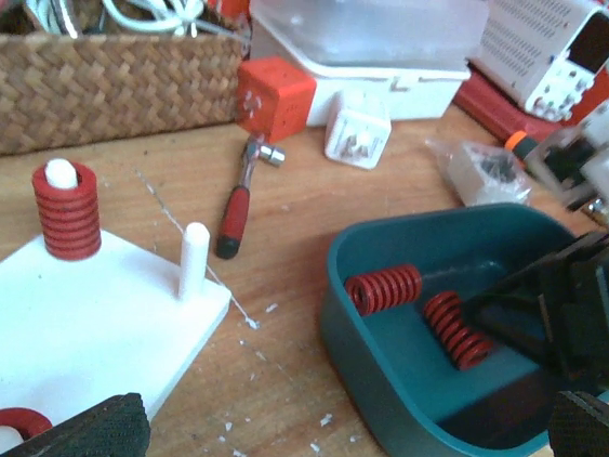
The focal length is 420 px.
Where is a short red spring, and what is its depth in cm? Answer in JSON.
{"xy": [376, 291], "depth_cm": 29.3}
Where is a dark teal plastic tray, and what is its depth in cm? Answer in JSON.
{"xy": [457, 422], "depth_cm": 27.3}
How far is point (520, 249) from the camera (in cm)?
38.8
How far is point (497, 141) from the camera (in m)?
0.620
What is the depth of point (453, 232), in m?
0.341
